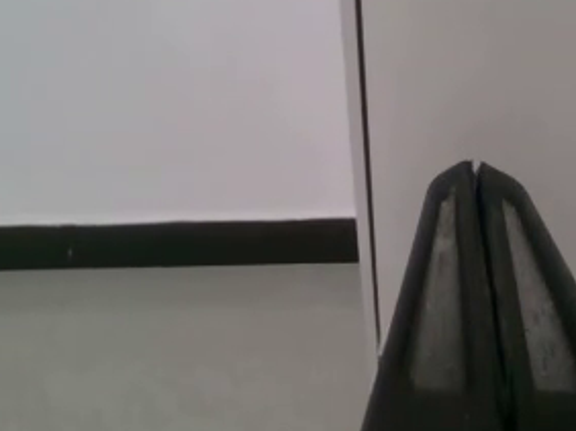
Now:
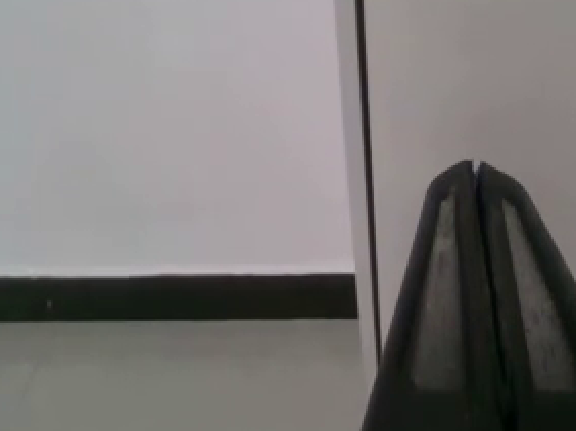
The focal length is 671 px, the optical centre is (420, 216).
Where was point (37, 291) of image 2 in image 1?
[61, 238]
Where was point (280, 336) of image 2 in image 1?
[283, 276]
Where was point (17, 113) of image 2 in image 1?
[47, 68]
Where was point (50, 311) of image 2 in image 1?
[71, 258]
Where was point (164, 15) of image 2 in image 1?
out of view
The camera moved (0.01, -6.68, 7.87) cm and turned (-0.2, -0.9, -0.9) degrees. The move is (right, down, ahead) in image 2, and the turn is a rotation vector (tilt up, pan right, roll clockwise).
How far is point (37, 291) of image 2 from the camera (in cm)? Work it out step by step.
Match in image 1: (61, 238)
Lens distortion: small
With the camera's turn undone = (61, 238) rotated by (0.2, 0.9, 0.9) degrees = (74, 230)
Shift in y = 230 - 291 = -61 px
Pixels from centre = 230 - 216 = 14 px
Depth = (focal length * move down - pixels from centre * move ahead) / shift = (671 * (-6.68) - 14 * 7.87) / (-61) = (-4482.28 - 110.18) / (-61) = -4592.46 / (-61) = 75.3 cm
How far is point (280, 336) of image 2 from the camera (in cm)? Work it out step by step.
Match in image 1: (283, 276)
Lens distortion: small
With the camera's turn undone = (283, 276) rotated by (0.2, 0.9, 0.9) degrees = (293, 271)
Shift in y = 271 - 336 = -65 px
Pixels from centre = 271 - 216 = 55 px
Depth = (focal length * move down - pixels from centre * move ahead) / shift = (671 * (-6.68) - 55 * 7.87) / (-65) = (-4482.28 - 432.85) / (-65) = -4915.13 / (-65) = 75.6 cm
